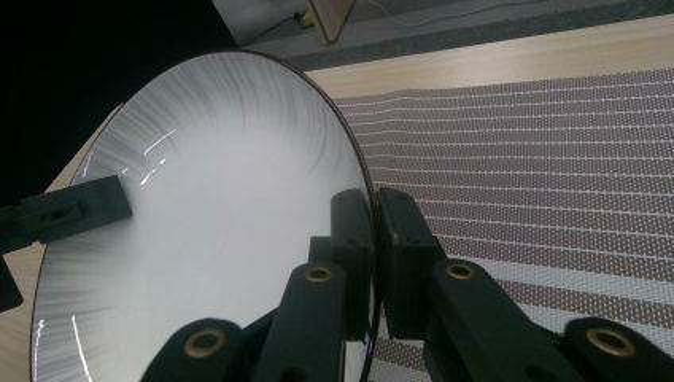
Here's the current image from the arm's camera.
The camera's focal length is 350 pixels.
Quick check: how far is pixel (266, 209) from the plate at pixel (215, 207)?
roughly 3.0 centimeters
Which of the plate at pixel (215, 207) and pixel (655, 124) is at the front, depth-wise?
the plate at pixel (215, 207)
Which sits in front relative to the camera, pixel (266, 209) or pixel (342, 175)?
pixel (342, 175)
